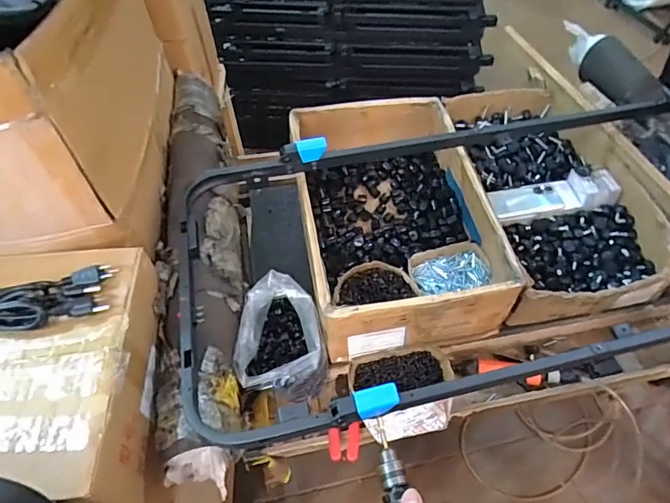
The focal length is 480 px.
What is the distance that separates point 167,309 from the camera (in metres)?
0.761

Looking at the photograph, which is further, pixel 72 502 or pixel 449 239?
pixel 449 239

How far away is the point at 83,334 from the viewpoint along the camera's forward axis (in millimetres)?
648

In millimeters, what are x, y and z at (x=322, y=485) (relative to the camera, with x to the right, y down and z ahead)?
(-34, 673, 1375)

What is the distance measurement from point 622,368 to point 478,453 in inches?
27.28

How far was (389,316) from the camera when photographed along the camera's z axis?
0.760 m

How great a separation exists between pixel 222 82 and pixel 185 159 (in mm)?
628

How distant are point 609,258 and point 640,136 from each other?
319 millimetres

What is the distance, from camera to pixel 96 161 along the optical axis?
0.681 m

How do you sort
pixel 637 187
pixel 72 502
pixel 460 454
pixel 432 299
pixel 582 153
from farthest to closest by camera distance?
pixel 460 454 > pixel 582 153 > pixel 637 187 > pixel 432 299 > pixel 72 502

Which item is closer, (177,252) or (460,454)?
(177,252)

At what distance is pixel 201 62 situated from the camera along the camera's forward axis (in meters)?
1.251

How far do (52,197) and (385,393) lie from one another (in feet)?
1.679

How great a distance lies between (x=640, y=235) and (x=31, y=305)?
107.7cm

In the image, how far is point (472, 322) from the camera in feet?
2.759

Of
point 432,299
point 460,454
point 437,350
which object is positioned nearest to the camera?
point 432,299

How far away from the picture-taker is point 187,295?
2.372 ft

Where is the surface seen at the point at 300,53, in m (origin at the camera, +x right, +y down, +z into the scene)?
(-0.118, -0.710, 1.726)

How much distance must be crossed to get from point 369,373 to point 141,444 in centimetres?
37.1

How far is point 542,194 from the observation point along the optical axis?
105.6 cm

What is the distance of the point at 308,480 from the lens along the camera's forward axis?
1384 mm

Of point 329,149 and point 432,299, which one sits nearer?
point 432,299

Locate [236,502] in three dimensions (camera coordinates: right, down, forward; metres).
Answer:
(-0.259, 0.669, 1.297)
